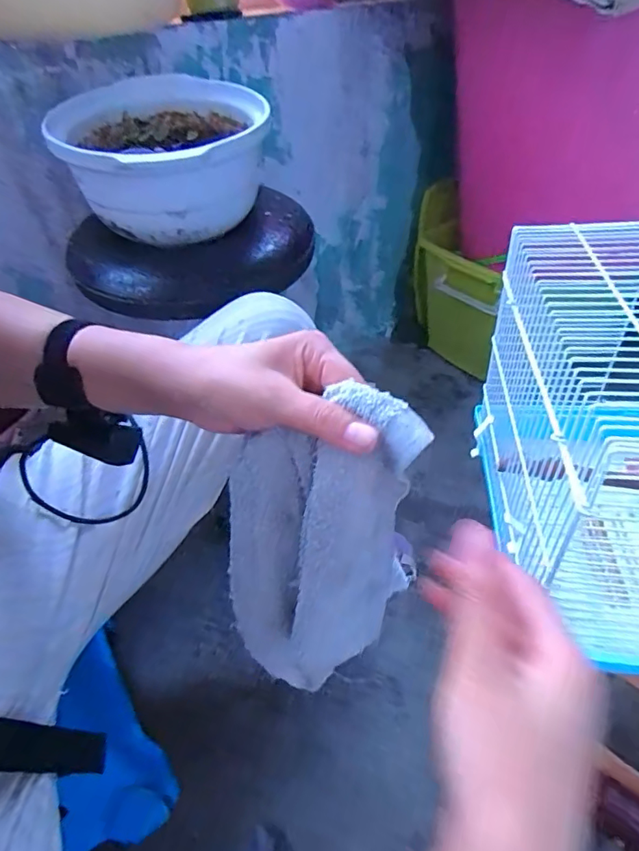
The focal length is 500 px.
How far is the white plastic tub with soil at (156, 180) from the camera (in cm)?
62.4
